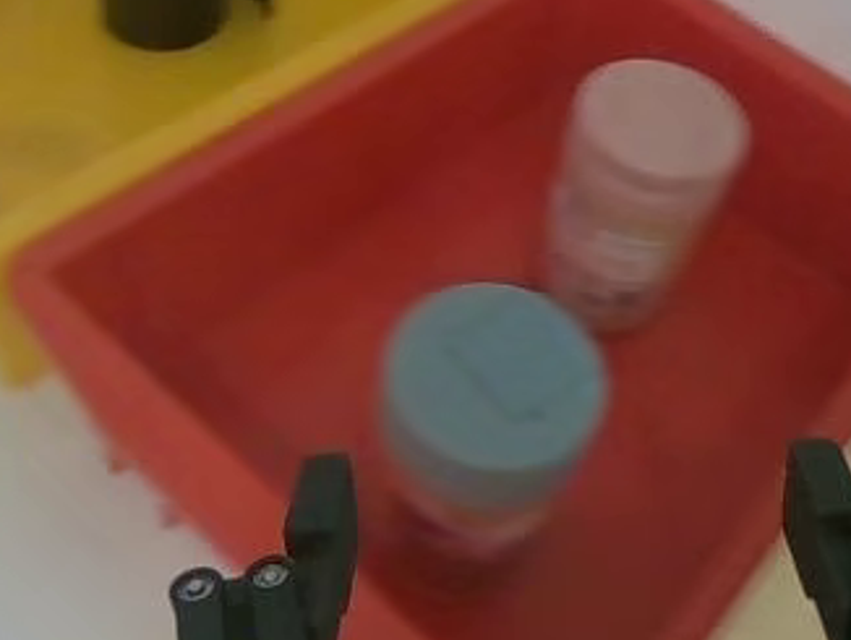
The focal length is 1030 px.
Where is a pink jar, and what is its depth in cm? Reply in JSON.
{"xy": [648, 184], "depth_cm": 28.5}
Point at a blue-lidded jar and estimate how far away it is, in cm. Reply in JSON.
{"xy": [492, 411], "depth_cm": 22.2}
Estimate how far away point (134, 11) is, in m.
0.372
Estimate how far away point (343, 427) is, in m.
0.306
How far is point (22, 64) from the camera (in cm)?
37.1
